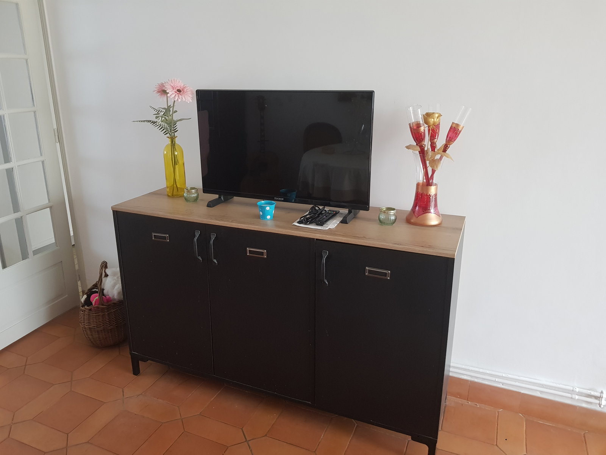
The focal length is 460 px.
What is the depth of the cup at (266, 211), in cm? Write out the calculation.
Opposite edges: (266, 200), (266, 220)
Real span ≈ 7.7 cm
Span in the image = 220 - 200 = 20 px
Depth = focal length · real span / span in the image = 460 · 7.7 / 20 = 177.1 cm
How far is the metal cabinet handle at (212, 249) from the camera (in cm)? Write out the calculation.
Opposite edges: (212, 232), (213, 264)
Real span ≈ 11.8 cm
Span in the image = √((213 - 212)² + (264 - 232)²) = 32 px
Depth = focal length · real span / span in the image = 460 · 11.8 / 32 = 169.6 cm
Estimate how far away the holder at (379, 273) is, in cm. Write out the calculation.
Opposite edges: (364, 271), (390, 275)
Real span ≈ 8.5 cm
Span in the image = √((390 - 364)² + (275 - 271)²) = 26 px
Depth = focal length · real span / span in the image = 460 · 8.5 / 26 = 150.4 cm
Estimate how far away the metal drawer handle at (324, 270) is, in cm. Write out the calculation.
Opposite edges: (324, 250), (324, 284)
Real span ≈ 11.6 cm
Span in the image = 284 - 250 = 34 px
Depth = focal length · real span / span in the image = 460 · 11.6 / 34 = 156.9 cm
